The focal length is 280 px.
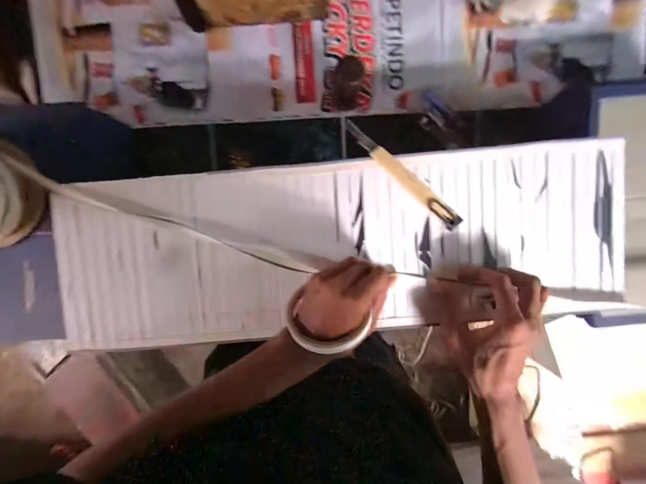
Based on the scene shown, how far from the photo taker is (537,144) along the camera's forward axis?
12.98 inches

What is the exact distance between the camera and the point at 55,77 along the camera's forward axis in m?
0.46

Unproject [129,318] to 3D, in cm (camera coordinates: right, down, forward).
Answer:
(-23.7, 9.4, 34.9)

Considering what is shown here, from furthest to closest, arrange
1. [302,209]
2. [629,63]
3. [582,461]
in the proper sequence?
[582,461], [629,63], [302,209]

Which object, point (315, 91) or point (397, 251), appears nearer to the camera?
point (397, 251)

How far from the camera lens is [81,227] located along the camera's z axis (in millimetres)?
335

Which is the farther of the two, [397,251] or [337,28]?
[337,28]

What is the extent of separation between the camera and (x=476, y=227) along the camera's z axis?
337mm

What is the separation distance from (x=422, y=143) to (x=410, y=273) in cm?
21.7

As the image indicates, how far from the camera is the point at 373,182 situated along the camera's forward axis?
33.3 cm

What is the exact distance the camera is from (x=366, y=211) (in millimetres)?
333

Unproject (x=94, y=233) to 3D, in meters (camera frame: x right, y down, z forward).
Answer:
(-0.269, -0.010, 0.335)

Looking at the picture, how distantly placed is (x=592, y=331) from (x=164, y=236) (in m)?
1.44

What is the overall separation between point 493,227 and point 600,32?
0.42m

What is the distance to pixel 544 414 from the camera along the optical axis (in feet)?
3.87

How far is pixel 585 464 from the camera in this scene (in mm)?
1183

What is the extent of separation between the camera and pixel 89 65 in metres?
0.46

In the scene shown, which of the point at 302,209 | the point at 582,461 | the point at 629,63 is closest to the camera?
the point at 302,209

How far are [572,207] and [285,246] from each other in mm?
341

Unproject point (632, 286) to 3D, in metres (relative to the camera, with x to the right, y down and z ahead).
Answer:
(0.485, 0.070, 0.445)

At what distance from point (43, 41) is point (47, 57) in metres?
0.02

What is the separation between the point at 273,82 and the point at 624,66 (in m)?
0.56

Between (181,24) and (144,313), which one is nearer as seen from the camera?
(144,313)
